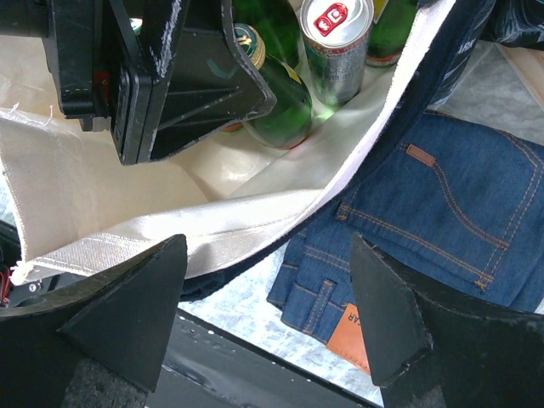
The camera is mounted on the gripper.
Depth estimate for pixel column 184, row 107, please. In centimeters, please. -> 13.8 cm
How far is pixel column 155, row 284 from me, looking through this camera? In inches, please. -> 4.4 in
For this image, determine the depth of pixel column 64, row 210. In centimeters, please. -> 17.3 cm
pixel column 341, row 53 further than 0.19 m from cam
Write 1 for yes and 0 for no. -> 1
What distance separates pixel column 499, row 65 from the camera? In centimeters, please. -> 33.7 cm
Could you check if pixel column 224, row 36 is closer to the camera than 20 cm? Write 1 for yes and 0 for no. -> 1
